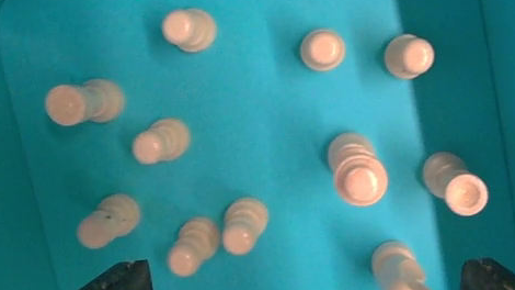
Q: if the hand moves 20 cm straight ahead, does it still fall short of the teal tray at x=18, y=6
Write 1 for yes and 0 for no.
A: 0
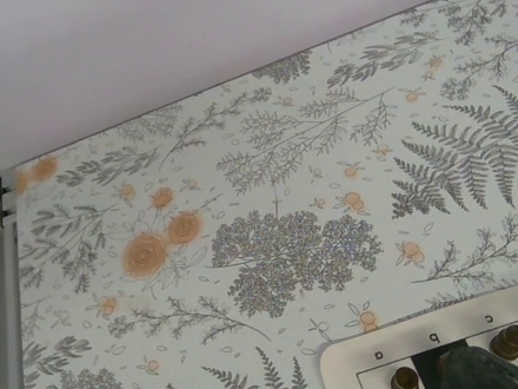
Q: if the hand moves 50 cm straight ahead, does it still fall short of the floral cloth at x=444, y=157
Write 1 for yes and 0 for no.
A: 0
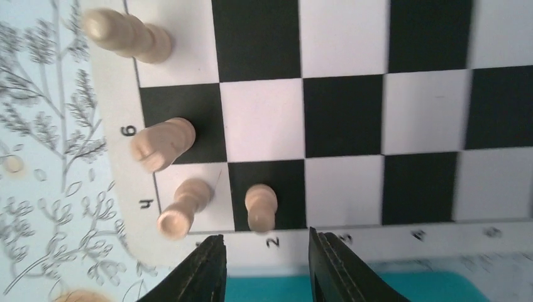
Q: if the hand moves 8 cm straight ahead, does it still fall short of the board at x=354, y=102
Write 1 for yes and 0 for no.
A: 0
